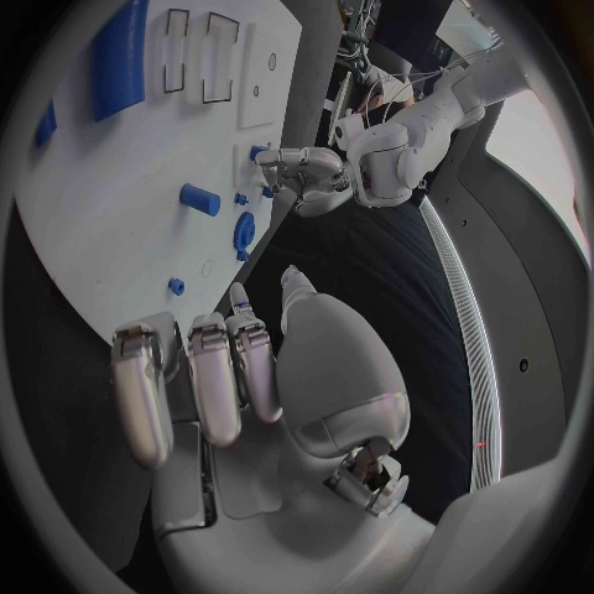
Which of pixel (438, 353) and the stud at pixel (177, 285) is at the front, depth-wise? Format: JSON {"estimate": "stud at pixel (177, 285)"}
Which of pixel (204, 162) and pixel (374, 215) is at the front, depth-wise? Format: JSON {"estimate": "pixel (204, 162)"}
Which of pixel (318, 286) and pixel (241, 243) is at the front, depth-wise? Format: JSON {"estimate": "pixel (241, 243)"}
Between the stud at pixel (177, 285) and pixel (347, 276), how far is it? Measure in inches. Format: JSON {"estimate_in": 35.5}
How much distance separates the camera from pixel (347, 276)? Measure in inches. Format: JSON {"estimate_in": 36.6}
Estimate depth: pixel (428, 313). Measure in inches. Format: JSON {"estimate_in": 38.0}
